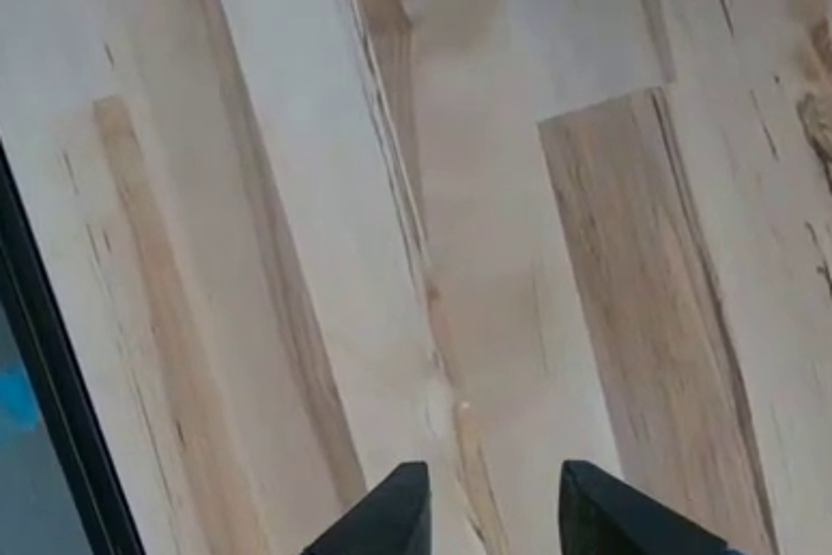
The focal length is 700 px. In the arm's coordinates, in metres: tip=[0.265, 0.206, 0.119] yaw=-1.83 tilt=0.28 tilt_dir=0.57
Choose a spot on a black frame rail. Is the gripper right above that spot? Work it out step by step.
Black frame rail: at (65, 394)
Going straight down, the gripper lands at: (551, 362)
Offset right in the picture ≈ -0.180 m
Offset up in the picture ≈ -0.018 m
Picture right, in the arm's axes = (cos(yaw), sin(yaw)) = (cos(-1.83), sin(-1.83)) = (-0.256, -0.967)
Picture up, in the arm's axes = (-sin(yaw), cos(yaw)) = (0.967, -0.256)
Move = offset right × picture right + offset up × picture up = -0.180 × (-0.256, -0.967) + (-0.018) × (0.967, -0.256) = (0.029, 0.179) m
Target = tip + move = (0.265, 0.206) + (0.029, 0.179) = (0.294, 0.385) m
Distance to move = √(0.029² + 0.179²) = 0.181 m
Lined up (within 0.02 m)? 0.181 ≥ 0.02, so no
